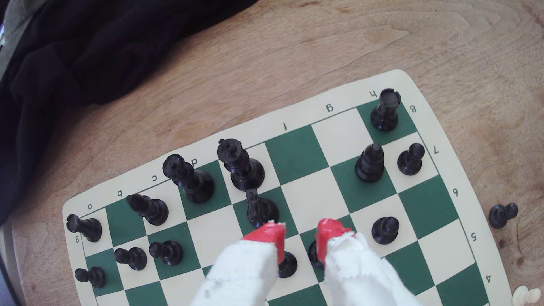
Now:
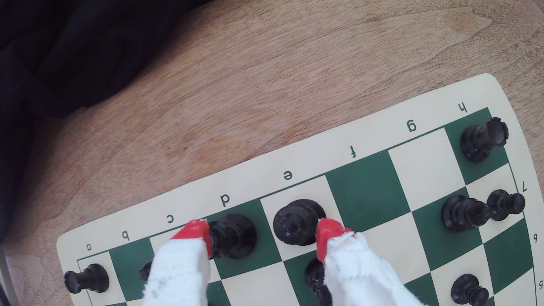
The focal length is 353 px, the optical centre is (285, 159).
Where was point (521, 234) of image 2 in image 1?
[438, 188]
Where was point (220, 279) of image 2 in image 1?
[186, 220]
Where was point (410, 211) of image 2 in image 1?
[328, 166]
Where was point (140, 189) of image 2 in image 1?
[135, 160]
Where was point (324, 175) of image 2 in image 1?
[263, 143]
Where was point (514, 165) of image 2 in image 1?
[423, 133]
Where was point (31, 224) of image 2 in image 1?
[42, 196]
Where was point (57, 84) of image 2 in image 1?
[81, 81]
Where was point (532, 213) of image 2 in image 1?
[448, 171]
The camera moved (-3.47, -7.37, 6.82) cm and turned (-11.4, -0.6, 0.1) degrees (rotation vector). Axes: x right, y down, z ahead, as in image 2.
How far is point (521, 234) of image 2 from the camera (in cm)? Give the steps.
Same point in image 1: (438, 188)
Lens distortion: too large to triangulate
Estimated depth ≈ 16.7 cm
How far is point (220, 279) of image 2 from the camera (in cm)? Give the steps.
Same point in image 1: (186, 220)
Lens distortion: too large to triangulate
Estimated depth ≈ 18.9 cm
